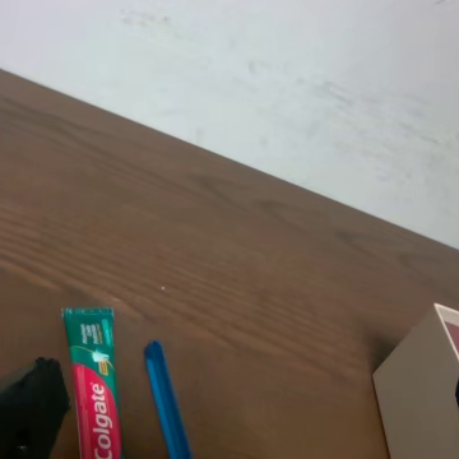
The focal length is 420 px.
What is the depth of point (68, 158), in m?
0.455
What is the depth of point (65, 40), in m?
0.546
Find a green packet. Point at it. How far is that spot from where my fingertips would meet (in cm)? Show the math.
Where the fingertips would meet: at (247, 377), depth ≈ 9.5 cm
Green packet: at (88, 323), depth ≈ 28.2 cm
Forward = object depth − fingertip depth = 28.2 − 9.5 = 18.7 cm
Right of the fingertips ≈ -11.1 cm
Down from the fingertips ≈ 2.9 cm
Total distance = √(forward² + right² + down²) = √(18.7² + (-11.1)² + 2.9²) = 21.9 cm
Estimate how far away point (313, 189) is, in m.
0.636
